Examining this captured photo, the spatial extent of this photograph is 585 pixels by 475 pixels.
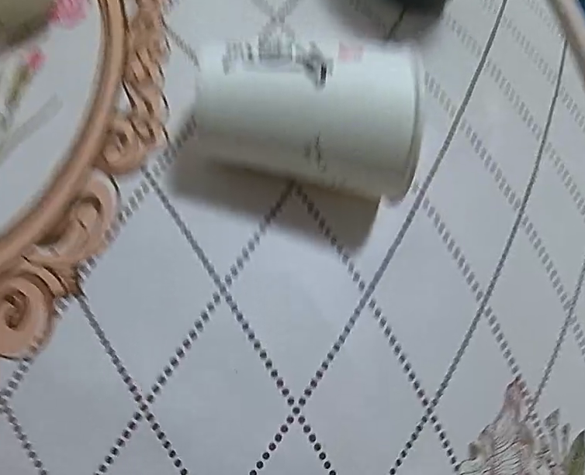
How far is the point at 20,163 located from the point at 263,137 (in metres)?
0.125

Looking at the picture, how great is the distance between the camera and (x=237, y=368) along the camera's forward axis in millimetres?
205

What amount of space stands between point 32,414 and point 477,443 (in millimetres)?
221

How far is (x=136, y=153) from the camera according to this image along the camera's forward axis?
0.226 metres

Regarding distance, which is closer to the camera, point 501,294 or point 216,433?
point 216,433

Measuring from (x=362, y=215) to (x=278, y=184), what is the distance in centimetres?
4.4

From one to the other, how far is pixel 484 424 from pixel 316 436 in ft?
0.306

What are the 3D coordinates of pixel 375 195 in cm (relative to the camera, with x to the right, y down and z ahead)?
(3.7, -1.9, 20.9)

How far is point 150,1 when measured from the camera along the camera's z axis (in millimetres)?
257

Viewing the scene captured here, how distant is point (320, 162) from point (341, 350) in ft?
0.279

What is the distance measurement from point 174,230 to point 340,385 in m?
0.105

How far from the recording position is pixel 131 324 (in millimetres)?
202

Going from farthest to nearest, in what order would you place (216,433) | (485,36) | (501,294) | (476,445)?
(485,36) → (501,294) → (476,445) → (216,433)

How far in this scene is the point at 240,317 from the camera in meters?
0.212

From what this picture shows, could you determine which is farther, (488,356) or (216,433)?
(488,356)

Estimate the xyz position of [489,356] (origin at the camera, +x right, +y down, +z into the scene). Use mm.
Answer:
(106, 55, 233)

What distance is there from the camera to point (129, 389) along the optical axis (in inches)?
7.60

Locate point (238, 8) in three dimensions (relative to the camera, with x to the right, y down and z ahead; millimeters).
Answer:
(-23, -139, 265)

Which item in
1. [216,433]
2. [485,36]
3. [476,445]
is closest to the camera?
[216,433]

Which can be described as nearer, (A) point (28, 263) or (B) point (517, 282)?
(A) point (28, 263)

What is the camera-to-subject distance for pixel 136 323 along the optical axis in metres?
0.202

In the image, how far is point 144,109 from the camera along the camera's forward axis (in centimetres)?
23.4

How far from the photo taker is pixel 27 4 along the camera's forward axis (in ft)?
0.721
